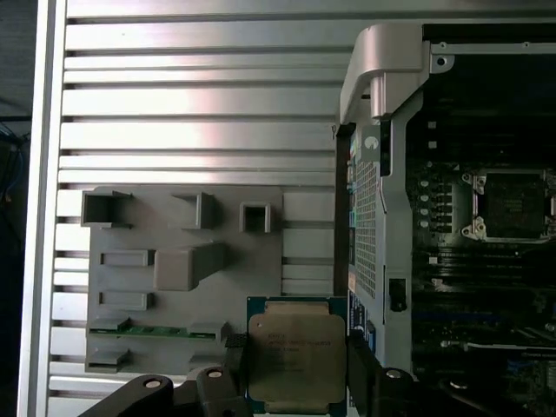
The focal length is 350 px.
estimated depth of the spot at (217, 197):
15 inches
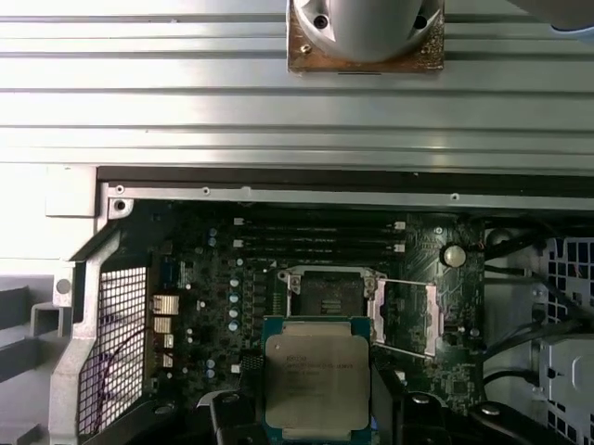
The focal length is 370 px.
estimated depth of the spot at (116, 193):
8 inches
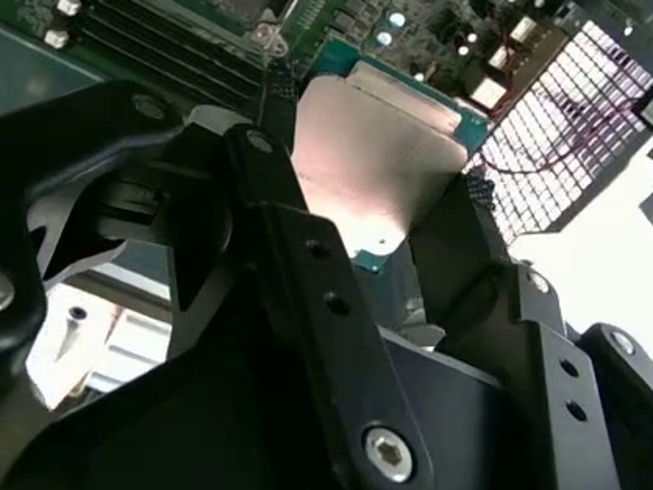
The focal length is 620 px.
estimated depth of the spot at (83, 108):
4 inches
